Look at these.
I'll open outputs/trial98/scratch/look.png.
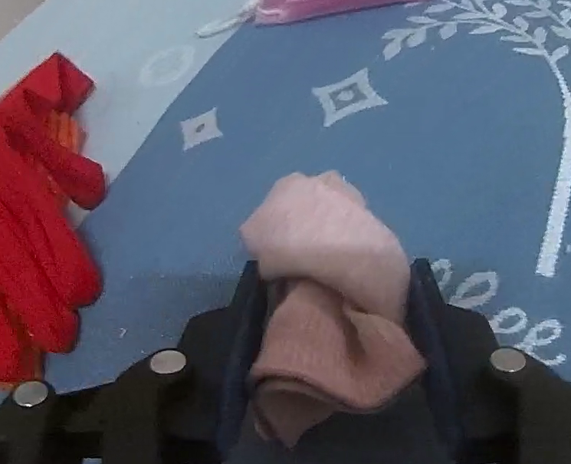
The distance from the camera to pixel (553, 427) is 6.0 cm.
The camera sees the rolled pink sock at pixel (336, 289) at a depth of 10.5 cm.
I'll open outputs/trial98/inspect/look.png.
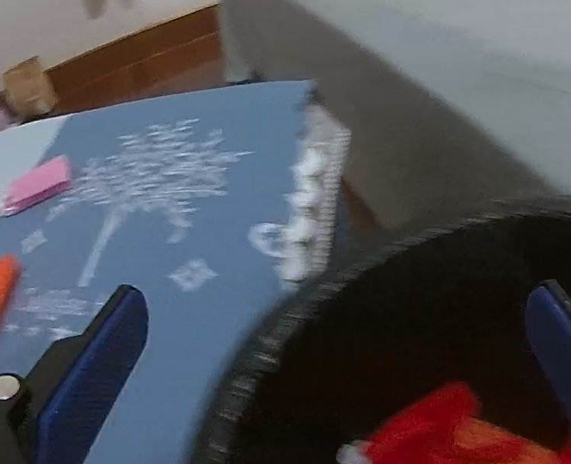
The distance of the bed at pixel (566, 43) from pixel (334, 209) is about 39.2 cm.
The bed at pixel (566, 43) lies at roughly 49.8 cm from the camera.
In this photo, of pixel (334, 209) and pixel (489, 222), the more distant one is pixel (334, 209).
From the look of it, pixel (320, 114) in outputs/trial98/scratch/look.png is 18.1 cm from the camera.
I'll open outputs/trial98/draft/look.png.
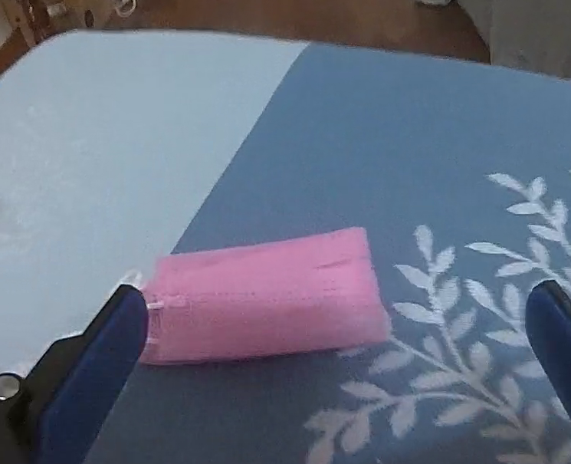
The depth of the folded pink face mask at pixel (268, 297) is 15.0 cm.
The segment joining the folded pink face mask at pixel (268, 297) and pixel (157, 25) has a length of 162.8 cm.
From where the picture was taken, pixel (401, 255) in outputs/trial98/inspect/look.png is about 27.2 cm away.
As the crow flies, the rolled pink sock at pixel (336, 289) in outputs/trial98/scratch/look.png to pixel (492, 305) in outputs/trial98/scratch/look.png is 5.0 cm.
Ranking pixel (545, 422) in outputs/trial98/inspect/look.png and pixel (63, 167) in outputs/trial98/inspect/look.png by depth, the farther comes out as pixel (63, 167) in outputs/trial98/inspect/look.png.
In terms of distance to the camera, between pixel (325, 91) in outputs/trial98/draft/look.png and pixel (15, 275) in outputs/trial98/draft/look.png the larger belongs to pixel (325, 91) in outputs/trial98/draft/look.png.
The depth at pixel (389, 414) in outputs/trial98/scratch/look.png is 11.6 cm.
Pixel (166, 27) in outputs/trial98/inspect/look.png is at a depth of 211.4 cm.
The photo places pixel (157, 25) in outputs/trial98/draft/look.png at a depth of 152.3 cm.
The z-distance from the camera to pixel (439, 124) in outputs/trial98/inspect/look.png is 56.4 cm.
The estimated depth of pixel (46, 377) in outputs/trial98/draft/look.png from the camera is 8.0 cm.
